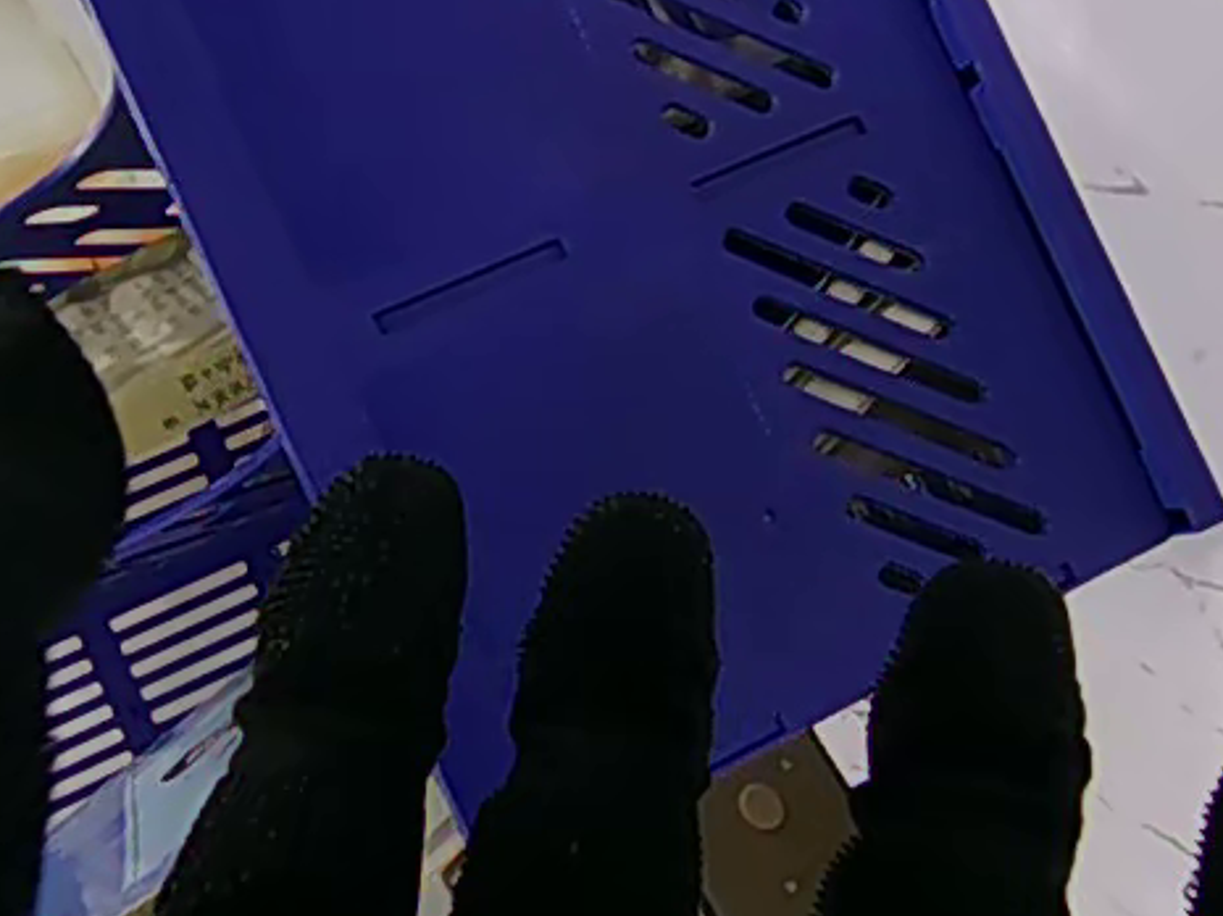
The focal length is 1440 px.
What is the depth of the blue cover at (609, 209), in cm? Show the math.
Real span ~ 12.5 cm
Endpoints: (257, 376), (995, 27)
Span in the image = sqrt((995 - 257)**2 + (376 - 27)**2) = 816 px
Depth = focal length * real span / span in the image = 1440 * 12.5 / 816 = 22.1 cm
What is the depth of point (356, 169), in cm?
20.7
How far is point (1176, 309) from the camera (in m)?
0.21
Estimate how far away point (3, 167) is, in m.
0.76
